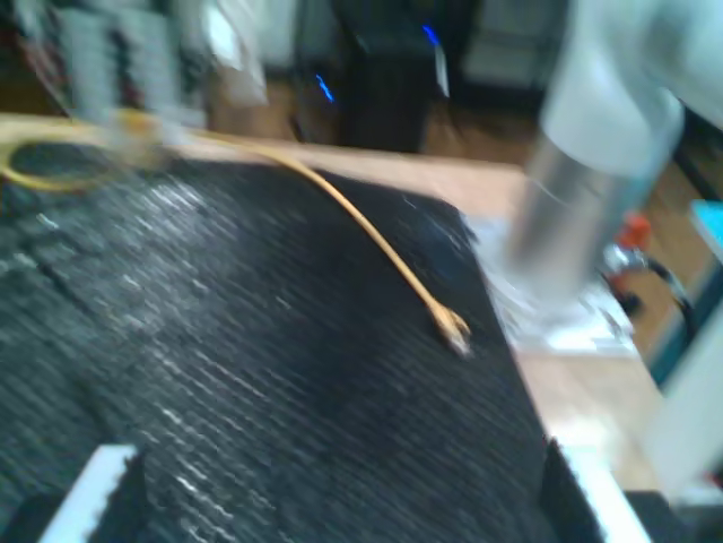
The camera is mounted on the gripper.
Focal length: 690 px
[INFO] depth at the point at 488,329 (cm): 49.3
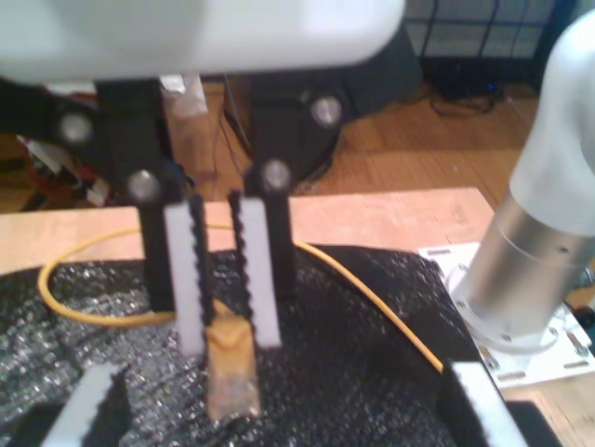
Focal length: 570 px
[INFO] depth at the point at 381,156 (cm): 220.5
